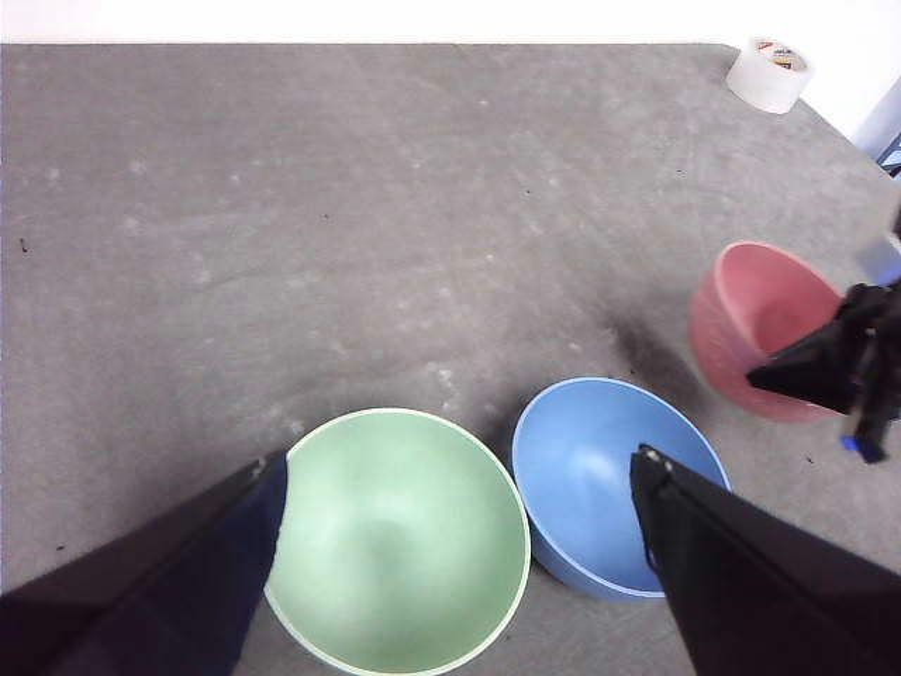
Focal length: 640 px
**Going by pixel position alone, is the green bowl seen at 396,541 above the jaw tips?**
No.

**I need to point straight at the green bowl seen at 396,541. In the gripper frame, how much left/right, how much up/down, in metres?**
To center the green bowl seen at 396,541 on the tool axis, the gripper moves 0.042 metres to the left and 0.199 metres down.

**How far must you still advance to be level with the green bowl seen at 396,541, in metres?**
About 0.231 metres.

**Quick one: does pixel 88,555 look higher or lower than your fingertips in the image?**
In the image, pixel 88,555 appears lower than the fingertips.

